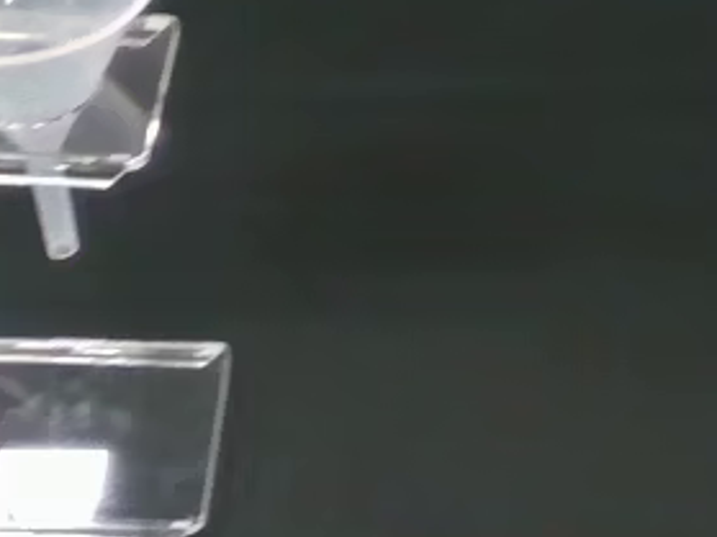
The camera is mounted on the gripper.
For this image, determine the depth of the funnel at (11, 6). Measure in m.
0.48
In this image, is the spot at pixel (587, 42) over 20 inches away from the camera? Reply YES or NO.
YES
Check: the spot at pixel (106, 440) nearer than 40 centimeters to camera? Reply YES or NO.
NO
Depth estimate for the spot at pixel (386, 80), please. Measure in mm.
771
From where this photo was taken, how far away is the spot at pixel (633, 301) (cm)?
66
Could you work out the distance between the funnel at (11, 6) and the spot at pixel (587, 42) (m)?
0.38
